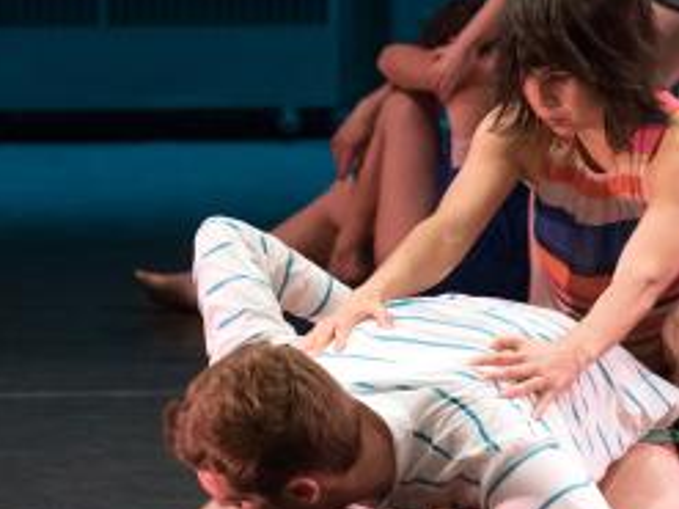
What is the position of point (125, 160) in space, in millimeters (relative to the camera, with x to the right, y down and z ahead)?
(-686, -299, 16777)

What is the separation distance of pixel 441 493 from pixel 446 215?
0.71 metres

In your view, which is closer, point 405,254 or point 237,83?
point 405,254

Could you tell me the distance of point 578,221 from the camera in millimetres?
6339

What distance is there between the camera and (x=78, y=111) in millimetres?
18120

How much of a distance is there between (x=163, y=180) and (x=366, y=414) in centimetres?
1004

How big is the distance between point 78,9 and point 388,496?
40.5 ft

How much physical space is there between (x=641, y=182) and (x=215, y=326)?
1.75 feet

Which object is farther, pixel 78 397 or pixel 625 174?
pixel 78 397

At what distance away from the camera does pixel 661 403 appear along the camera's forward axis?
6.16 metres

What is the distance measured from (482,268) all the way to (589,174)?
2.42 m

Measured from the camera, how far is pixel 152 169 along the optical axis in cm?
1625

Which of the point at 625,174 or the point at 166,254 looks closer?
the point at 625,174

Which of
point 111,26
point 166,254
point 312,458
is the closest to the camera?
point 312,458

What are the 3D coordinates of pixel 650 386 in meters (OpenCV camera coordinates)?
(0.36, 0.16, 6.16)

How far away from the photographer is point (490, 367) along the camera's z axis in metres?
5.77

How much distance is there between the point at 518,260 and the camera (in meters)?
8.69

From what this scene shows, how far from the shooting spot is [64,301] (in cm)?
1094

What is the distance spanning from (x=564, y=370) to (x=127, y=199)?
8.87 metres

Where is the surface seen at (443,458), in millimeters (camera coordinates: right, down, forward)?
(112, 218, 5614)

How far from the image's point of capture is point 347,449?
18.0 feet

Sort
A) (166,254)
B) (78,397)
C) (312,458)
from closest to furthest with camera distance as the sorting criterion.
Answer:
(312,458), (78,397), (166,254)

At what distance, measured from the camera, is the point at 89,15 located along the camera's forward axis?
17938 mm
